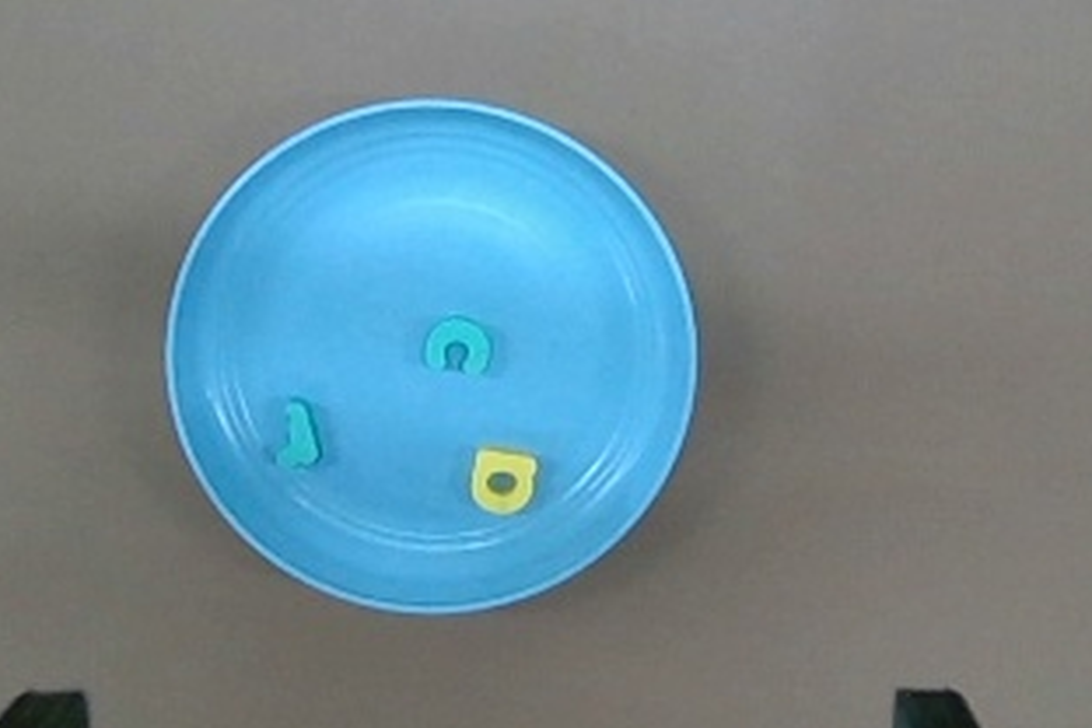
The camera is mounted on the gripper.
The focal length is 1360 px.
Ignore everything else; how wide is the blue plate at [435, 313], in cm? Just the number.
Answer:
19.9
From where this photo was taken, how far away is the blue plate at [435, 313], in cm? Just the number.
Answer:
52.9
